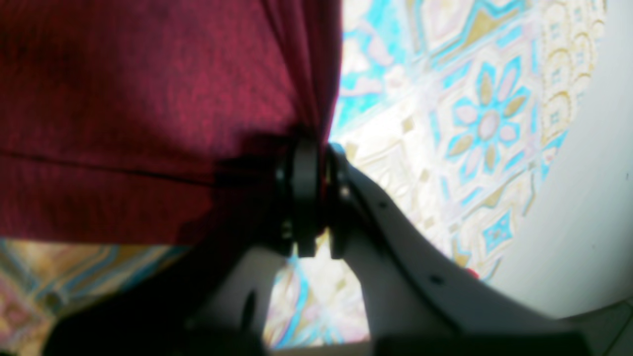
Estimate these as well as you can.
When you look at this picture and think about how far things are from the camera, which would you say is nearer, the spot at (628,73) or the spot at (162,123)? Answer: spot at (162,123)
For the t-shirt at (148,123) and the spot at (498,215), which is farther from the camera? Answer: spot at (498,215)
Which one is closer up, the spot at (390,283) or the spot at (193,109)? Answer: spot at (390,283)
